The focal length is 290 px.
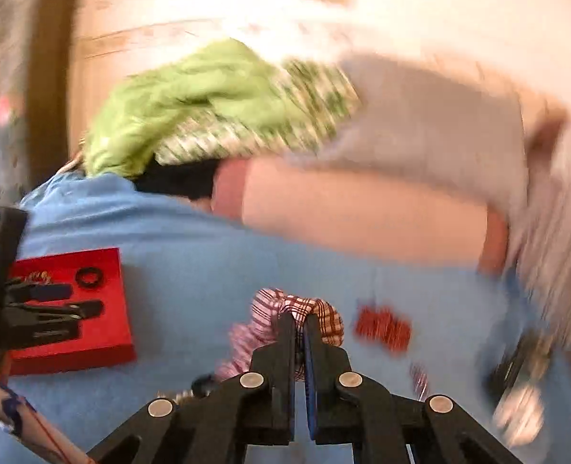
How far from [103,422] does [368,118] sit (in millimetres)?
756

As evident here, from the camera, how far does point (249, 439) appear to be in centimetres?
6.5

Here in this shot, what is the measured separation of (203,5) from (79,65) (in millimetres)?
634

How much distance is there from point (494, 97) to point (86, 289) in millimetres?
1097

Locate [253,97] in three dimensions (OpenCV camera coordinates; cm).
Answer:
(-8.4, -35.2, 70.7)

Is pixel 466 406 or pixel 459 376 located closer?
pixel 466 406

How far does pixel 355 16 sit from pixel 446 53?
1.041 feet

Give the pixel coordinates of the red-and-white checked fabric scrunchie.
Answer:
(293, 312)

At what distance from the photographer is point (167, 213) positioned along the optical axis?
0.672 meters

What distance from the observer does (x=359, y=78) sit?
68.2cm

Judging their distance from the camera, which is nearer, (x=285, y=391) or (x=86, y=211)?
(x=285, y=391)

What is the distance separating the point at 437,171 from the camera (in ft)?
2.095

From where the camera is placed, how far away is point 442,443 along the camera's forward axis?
48 millimetres

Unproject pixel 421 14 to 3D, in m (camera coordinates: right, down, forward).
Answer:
(0.433, -0.718, 0.682)

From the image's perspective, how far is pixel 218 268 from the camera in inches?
21.28

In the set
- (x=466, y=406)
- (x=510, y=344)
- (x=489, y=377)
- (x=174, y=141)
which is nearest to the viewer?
(x=466, y=406)

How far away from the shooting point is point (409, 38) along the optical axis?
0.725 meters

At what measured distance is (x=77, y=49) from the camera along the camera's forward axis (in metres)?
0.851
